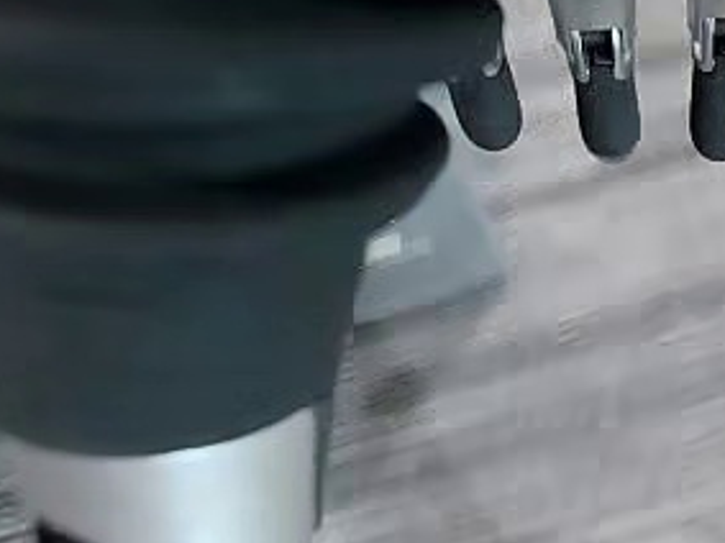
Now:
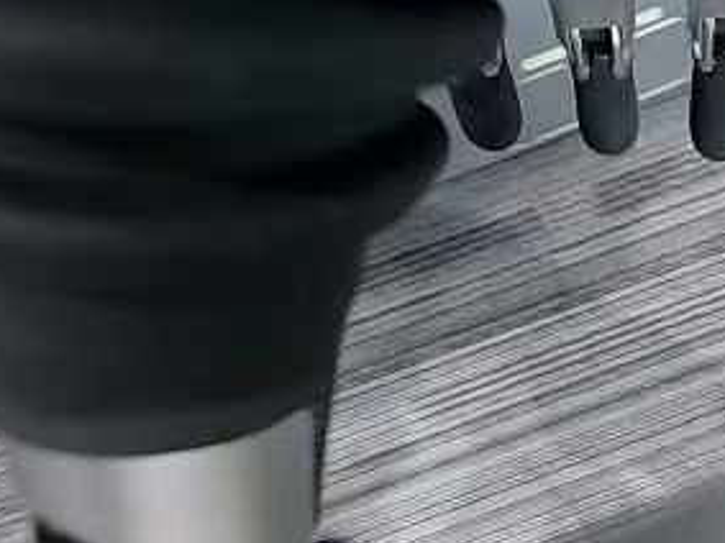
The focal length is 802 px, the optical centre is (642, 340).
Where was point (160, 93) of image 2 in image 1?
on the gripper
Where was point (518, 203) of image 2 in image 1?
hidden
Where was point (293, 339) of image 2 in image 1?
on the gripper
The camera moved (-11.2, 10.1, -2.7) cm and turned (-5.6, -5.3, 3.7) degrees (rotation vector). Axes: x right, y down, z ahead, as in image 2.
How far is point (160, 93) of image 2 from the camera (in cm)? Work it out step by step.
Match in image 1: it moves with the camera, so can't triangulate
Depth: about 4.9 cm
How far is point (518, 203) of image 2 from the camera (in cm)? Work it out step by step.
Match in image 1: hidden, so can't triangulate
Depth: about 57.3 cm
